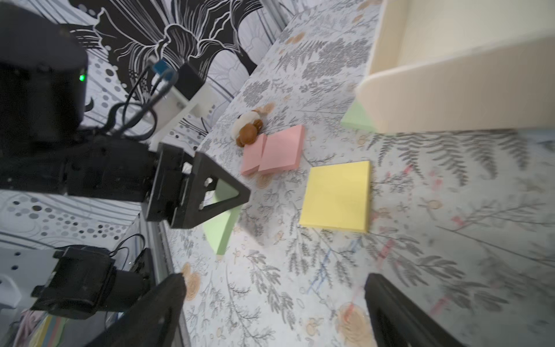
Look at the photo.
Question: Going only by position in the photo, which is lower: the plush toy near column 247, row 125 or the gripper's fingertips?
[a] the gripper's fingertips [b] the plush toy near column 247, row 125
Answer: a

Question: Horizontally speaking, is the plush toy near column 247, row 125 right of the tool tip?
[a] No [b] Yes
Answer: a

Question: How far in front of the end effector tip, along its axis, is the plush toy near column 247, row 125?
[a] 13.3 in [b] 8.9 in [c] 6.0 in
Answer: a

